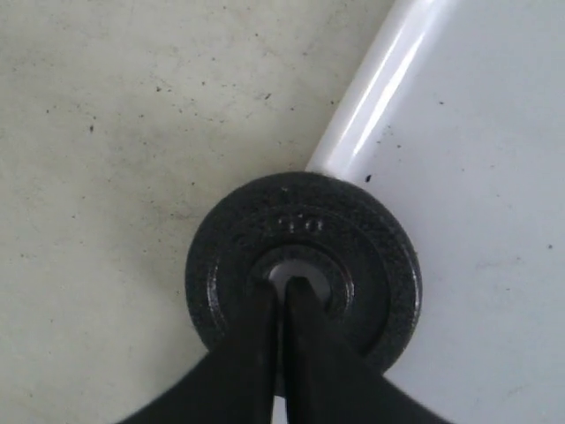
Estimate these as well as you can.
[INFO] vertical error from the gripper's centerline to the white tray at 494,159, wrist view (centimeters): 2.7 up
[INFO] distance from fingertips to the black plate at 353,239 (centimeters): 5.2
[INFO] the white tray at 494,159 offset left or right of the jaws (centimeters): 8.1 to the right
[INFO] fingertip plane to the white tray at 494,159 (centimeters): 5.4
